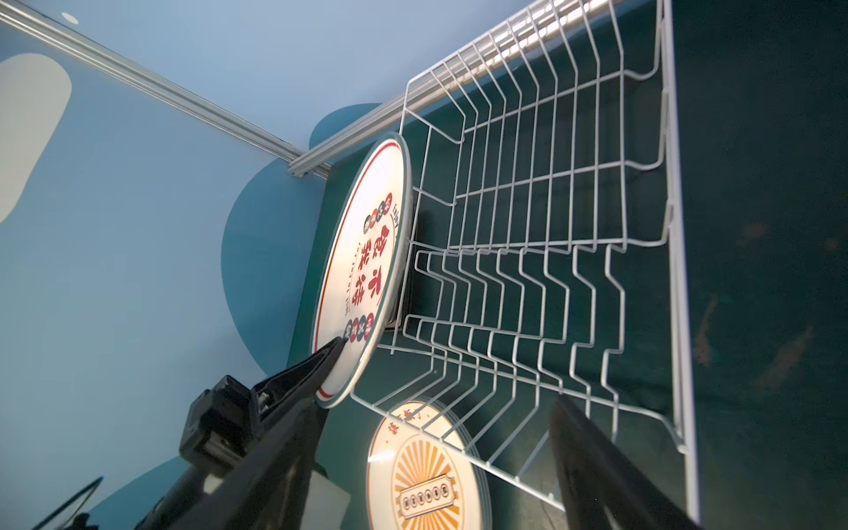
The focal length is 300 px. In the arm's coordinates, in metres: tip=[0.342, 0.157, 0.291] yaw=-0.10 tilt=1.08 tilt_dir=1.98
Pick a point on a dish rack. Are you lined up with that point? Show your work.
Dish rack: pixel (540, 118)
Going straight down, the gripper lands at: (617, 402)
Gap right in the picture ≈ -0.019 m
Gap up in the picture ≈ 0.327 m
Picture right, in the arm's axes = (cos(yaw), sin(yaw)) = (cos(-0.10), sin(-0.10)) = (0.995, -0.100)
Picture up, in the arm's axes = (-sin(yaw), cos(yaw)) = (0.100, 0.995)
Move = gap right × picture right + gap up × picture up = -0.019 × (0.995, -0.100) + 0.327 × (0.100, 0.995) = (0.014, 0.327) m
Target = tip + move = (0.342, 0.157) + (0.014, 0.327) = (0.356, 0.484) m
Distance to move = √(0.014² + 0.327²) = 0.327 m
Lined up (within 0.02 m)? 0.327 ≥ 0.02, so no
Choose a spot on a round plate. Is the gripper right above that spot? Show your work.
Round plate: pixel (363, 273)
Going straight down, the gripper lands at: (617, 402)
Gap right in the picture ≈ -0.146 m
Gap up in the picture ≈ 0.099 m
Picture right, in the arm's axes = (cos(yaw), sin(yaw)) = (cos(-0.10), sin(-0.10)) = (0.995, -0.100)
Picture up, in the arm's axes = (-sin(yaw), cos(yaw)) = (0.100, 0.995)
Move = gap right × picture right + gap up × picture up = -0.146 × (0.995, -0.100) + 0.099 × (0.100, 0.995) = (-0.135, 0.113) m
Target = tip + move = (0.342, 0.157) + (-0.135, 0.113) = (0.207, 0.270) m
Distance to move = √((-0.135)² + 0.113²) = 0.176 m
Lined up (within 0.02 m)? 0.176 ≥ 0.02, so no
